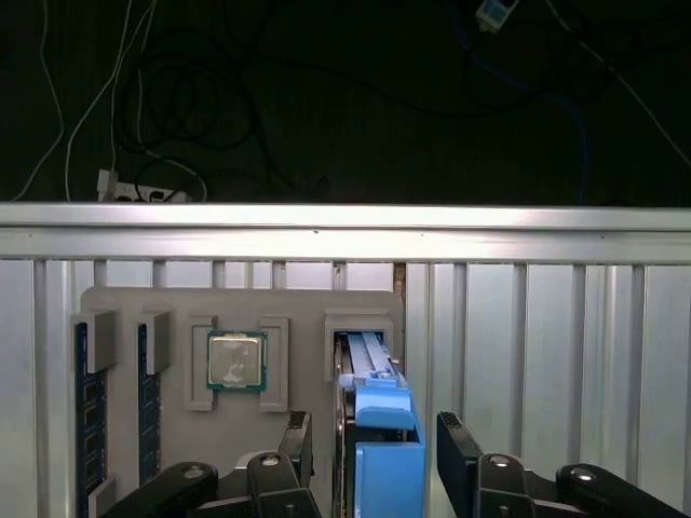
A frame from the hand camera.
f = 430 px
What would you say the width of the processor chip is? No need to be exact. That'd be about 35 millimeters.
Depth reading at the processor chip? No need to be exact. It's roughly 263 millimeters from the lens.
